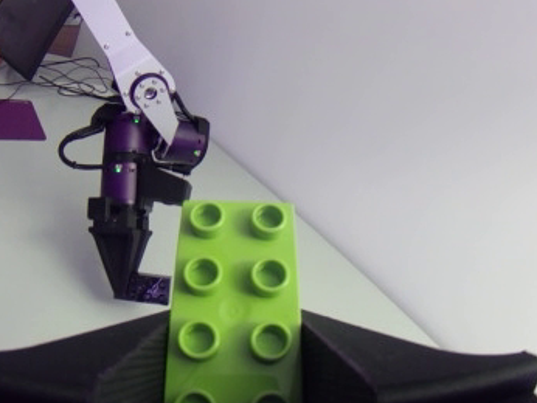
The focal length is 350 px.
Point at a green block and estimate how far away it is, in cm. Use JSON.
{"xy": [233, 347], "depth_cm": 8.3}
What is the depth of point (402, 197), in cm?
71.6
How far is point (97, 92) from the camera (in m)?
1.049
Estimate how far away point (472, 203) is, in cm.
60.9
